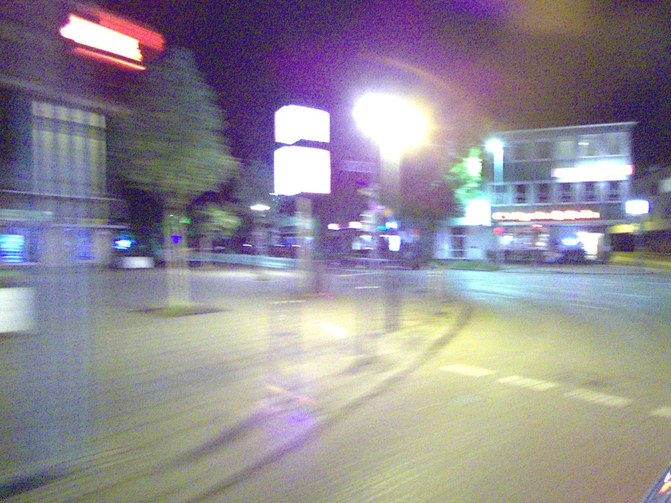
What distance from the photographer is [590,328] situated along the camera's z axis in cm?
806

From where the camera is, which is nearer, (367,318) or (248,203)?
(367,318)

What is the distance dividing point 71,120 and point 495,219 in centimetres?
3440

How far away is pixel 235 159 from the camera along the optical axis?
934 cm

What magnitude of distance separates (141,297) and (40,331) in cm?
478

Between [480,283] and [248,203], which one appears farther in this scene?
[248,203]

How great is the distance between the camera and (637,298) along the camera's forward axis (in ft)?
41.1

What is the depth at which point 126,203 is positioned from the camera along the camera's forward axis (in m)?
34.7

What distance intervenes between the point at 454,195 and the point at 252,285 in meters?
18.0

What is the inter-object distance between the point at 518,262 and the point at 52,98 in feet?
112

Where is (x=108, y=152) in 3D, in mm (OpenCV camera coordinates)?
(-4626, -1957, 8803)

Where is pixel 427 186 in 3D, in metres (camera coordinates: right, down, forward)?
(6.47, -4.37, 29.94)

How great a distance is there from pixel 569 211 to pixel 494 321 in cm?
2794

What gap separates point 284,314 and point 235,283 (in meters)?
7.50

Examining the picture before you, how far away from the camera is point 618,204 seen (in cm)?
3143

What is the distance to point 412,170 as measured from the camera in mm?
30991

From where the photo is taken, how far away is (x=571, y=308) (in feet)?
35.8

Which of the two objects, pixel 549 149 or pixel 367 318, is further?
pixel 549 149

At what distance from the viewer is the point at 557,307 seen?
36.1 feet

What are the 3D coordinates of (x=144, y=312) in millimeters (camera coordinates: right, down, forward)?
(-3873, 1198, 8769)

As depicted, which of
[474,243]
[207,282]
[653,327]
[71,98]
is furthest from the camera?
[474,243]

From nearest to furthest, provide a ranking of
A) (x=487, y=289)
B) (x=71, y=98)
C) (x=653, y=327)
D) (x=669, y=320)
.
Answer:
(x=71, y=98) → (x=653, y=327) → (x=669, y=320) → (x=487, y=289)

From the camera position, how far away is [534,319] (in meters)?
8.92
